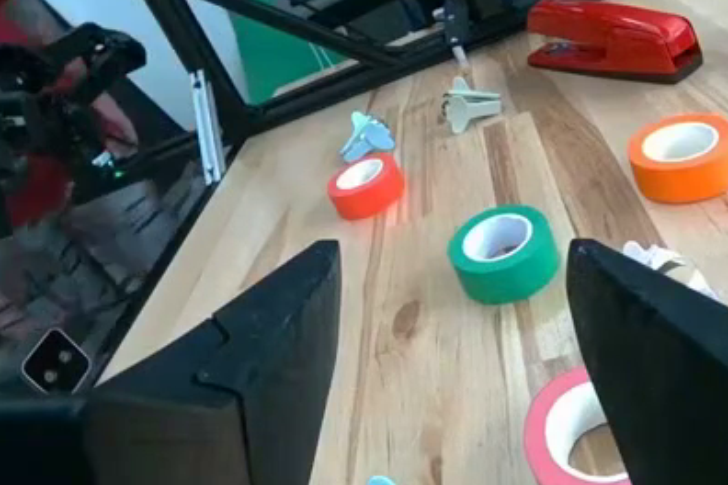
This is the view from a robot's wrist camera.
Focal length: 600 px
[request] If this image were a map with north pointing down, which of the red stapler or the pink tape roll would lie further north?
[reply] the pink tape roll
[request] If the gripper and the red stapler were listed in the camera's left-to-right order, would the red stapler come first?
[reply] no
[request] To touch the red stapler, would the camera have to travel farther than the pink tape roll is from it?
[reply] yes
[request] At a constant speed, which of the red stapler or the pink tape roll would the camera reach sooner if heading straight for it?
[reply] the pink tape roll
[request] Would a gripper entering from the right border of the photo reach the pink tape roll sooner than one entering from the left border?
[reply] yes
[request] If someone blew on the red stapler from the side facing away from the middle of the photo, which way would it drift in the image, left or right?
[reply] left
